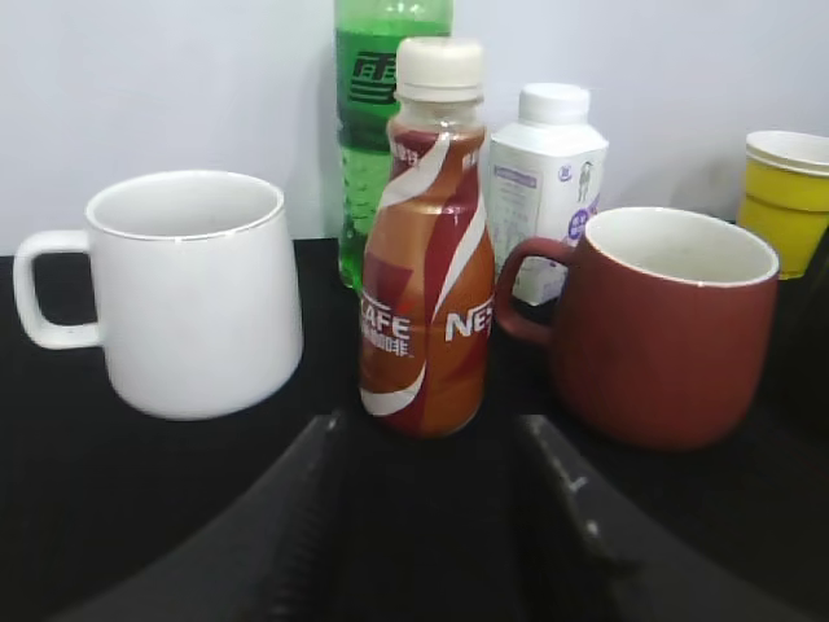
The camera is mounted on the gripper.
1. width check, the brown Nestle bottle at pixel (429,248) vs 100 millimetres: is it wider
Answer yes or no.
No.
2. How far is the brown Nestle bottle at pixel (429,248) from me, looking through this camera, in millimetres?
Depth: 237 millimetres.
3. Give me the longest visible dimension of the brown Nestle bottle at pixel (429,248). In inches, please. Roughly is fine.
Roughly 6 inches.
